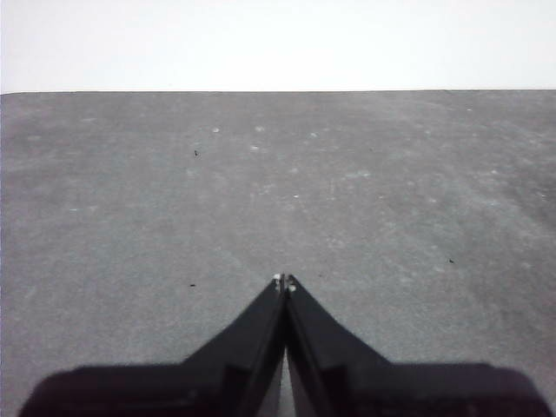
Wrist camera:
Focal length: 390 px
1. Using depth, how far is the point at [430, 261] from the point at [319, 288]?
About 0.109 m
2. Find the distance between the point at [532, 379] and the camera.
About 0.250 m
3. What's the distance to the point at [477, 261] from the camera position?
About 0.350 m
